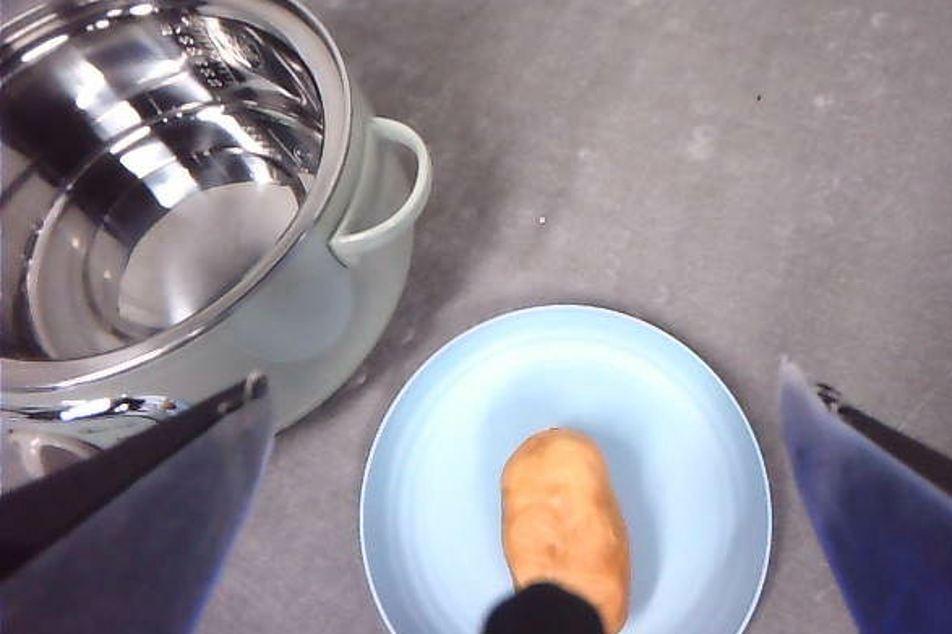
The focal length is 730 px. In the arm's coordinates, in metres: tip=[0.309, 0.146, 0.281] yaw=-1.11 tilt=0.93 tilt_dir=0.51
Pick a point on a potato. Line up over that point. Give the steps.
Potato: pixel (563, 524)
Going straight down, the gripper lands at: (561, 579)
Error right in the image: about 0.001 m
Error up in the image: about 0.023 m
Image right, in the arm's axes = (cos(yaw), sin(yaw)) = (cos(-1.11), sin(-1.11)) = (0.445, -0.896)
Image up, in the arm's axes = (-sin(yaw), cos(yaw)) = (0.896, 0.445)
Move = error right * image right + error up * image up = 0.001 * (0.445, -0.896) + 0.023 * (0.896, 0.445) = (0.021, 0.009) m
Target = tip + move = (0.309, 0.146) + (0.021, 0.009) = (0.330, 0.155) m
Distance to move = sqrt(0.021^2 + 0.009^2) = 0.023 m
Lined up already (within 0.02 m)? 0.023 >= 0.02, so no
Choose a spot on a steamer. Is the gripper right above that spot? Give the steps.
Steamer: pixel (164, 177)
Going straight down, the gripper lands at: (561, 579)
Error right in the image: about -0.245 m
Error up in the image: about 0.235 m
Image right, in the arm's axes = (cos(yaw), sin(yaw)) = (cos(-1.11), sin(-1.11)) = (0.445, -0.896)
Image up, in the arm's axes = (-sin(yaw), cos(yaw)) = (0.896, 0.445)
Move = error right * image right + error up * image up = -0.245 * (0.445, -0.896) + 0.235 * (0.896, 0.445) = (0.102, 0.324) m
Target = tip + move = (0.309, 0.146) + (0.102, 0.324) = (0.411, 0.470) m
Distance to move = sqrt(0.102^2 + 0.324^2) = 0.340 m
Lined up (within 0.02 m)? 0.340 >= 0.02, so no
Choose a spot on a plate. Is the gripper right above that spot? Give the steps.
Plate: pixel (681, 420)
Going straight down, the gripper lands at: (561, 579)
Error right in the image: about 0.065 m
Error up in the image: about 0.083 m
Image right, in the arm's axes = (cos(yaw), sin(yaw)) = (cos(-1.11), sin(-1.11)) = (0.445, -0.896)
Image up, in the arm's axes = (-sin(yaw), cos(yaw)) = (0.896, 0.445)
Move = error right * image right + error up * image up = 0.065 * (0.445, -0.896) + 0.083 * (0.896, 0.445) = (0.103, -0.021) m
Target = tip + move = (0.309, 0.146) + (0.103, -0.021) = (0.412, 0.125) m
Distance to move = sqrt(0.103^2 + (-0.021)^2) = 0.105 m
Lined up (within 0.02 m)? 0.105 >= 0.02, so no
